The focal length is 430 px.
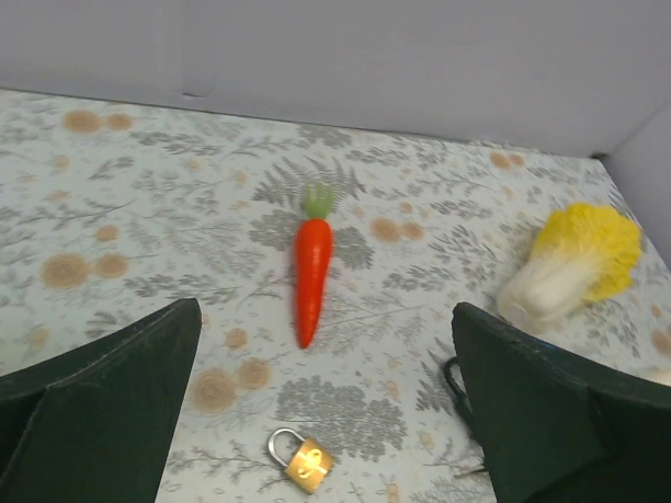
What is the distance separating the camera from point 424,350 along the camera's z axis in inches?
18.81

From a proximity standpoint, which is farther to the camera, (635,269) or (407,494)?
(635,269)

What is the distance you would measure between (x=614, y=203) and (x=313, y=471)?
27.61 inches

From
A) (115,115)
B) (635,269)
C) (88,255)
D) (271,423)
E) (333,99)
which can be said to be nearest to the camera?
(271,423)

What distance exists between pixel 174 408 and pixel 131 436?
0.03 m

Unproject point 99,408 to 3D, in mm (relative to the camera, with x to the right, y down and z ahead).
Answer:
(-48, 32, 85)

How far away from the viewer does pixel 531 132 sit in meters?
0.75

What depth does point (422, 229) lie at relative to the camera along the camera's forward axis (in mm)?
577

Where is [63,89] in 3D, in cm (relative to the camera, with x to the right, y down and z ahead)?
(-33.7, -20.1, 52.4)

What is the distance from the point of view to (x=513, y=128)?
29.01 inches

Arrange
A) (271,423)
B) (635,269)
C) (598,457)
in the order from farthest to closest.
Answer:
1. (635,269)
2. (271,423)
3. (598,457)

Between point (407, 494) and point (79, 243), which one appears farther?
point (79, 243)

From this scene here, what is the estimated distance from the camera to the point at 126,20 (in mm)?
474

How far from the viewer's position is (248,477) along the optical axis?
1.169ft

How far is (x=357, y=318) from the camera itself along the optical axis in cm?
47.3

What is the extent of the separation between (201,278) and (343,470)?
231 millimetres

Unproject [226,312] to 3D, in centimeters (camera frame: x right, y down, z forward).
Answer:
(-11.0, 6.2, 42.9)

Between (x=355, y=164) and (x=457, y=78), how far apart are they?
199mm

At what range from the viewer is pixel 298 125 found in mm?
614

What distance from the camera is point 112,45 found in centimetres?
49.5

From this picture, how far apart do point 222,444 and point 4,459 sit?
33.6 cm

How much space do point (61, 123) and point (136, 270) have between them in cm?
21.6

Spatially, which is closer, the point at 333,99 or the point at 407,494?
the point at 407,494
